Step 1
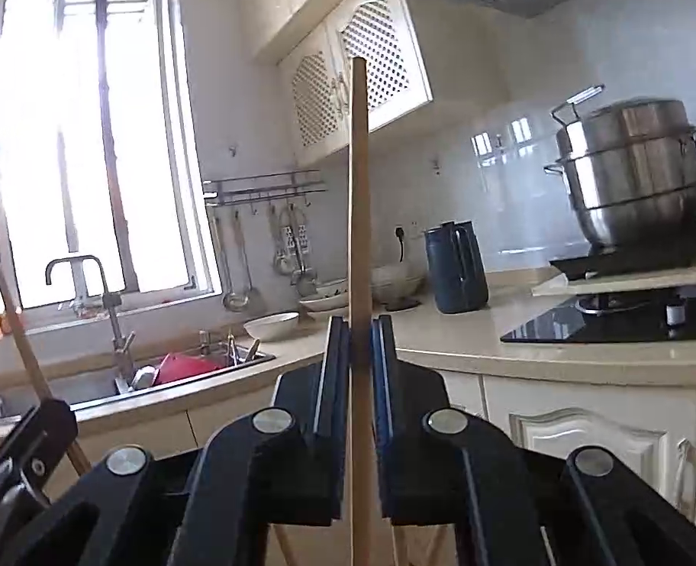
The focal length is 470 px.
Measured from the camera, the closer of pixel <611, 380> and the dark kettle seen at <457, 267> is pixel <611, 380>.
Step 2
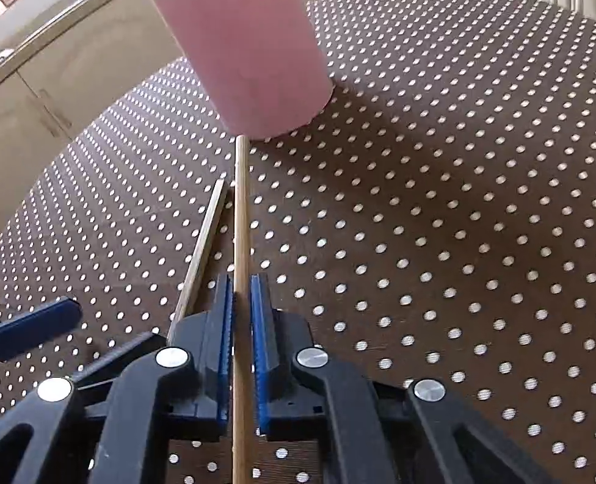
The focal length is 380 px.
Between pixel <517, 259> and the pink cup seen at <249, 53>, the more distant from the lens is the pink cup seen at <249, 53>.
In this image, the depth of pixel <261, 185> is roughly 0.20 meters.
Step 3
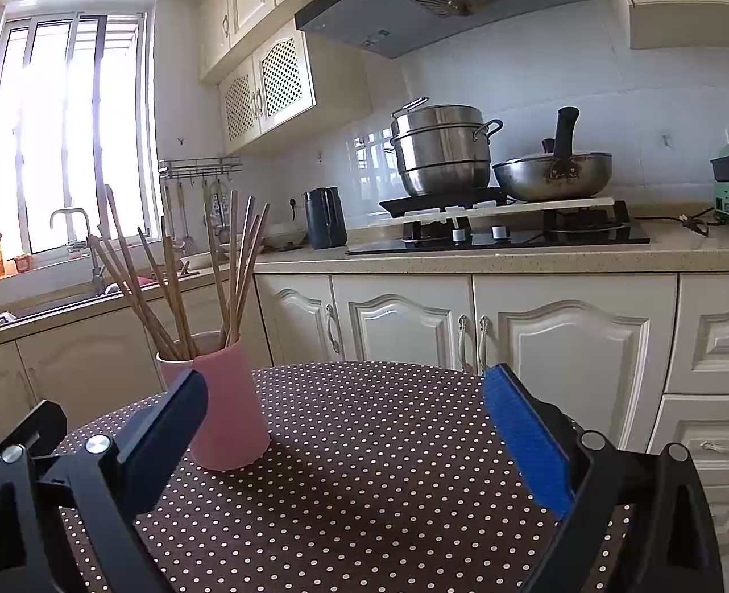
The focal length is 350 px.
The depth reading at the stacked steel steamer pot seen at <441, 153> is 0.86 meters.
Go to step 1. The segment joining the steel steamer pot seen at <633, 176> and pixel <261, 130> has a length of 1.32 meters.
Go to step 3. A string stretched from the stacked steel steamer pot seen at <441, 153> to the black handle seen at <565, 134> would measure 0.40 meters.
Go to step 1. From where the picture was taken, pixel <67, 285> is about 1.37 meters away.
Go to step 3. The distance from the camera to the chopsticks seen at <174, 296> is 0.31 meters.
